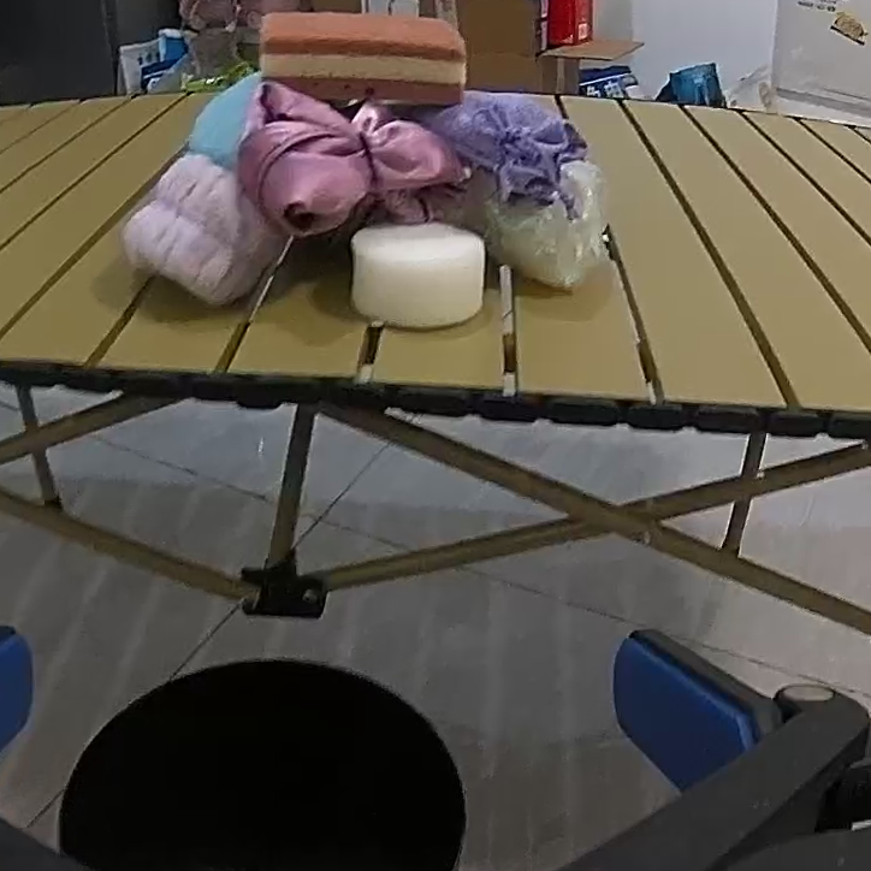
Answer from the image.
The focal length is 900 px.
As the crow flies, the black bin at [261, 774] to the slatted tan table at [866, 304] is 474 millimetres.
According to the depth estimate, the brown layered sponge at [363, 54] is 402 millimetres from the camera.
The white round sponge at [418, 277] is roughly 60 millimetres across.
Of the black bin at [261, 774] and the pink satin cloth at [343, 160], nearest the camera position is the pink satin cloth.
